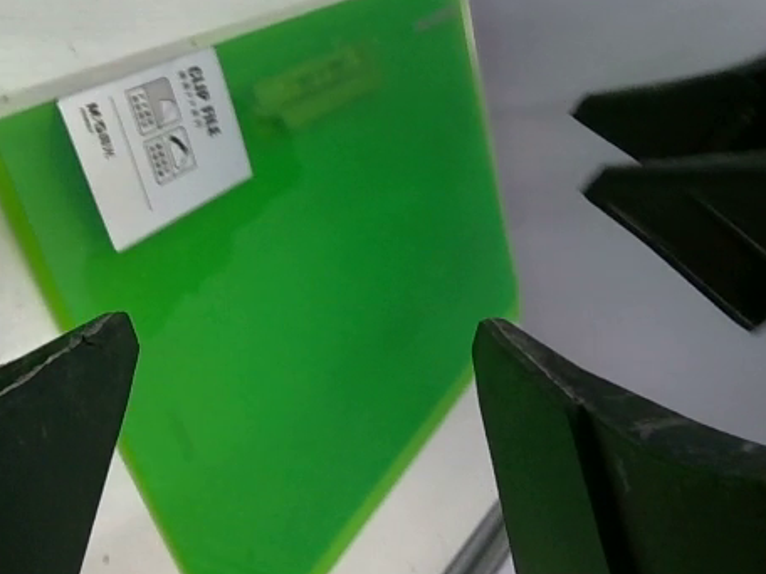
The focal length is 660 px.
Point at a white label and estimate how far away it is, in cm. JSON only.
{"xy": [157, 133], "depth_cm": 23.2}
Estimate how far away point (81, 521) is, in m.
0.12
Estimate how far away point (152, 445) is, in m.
0.24
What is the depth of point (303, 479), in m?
0.31
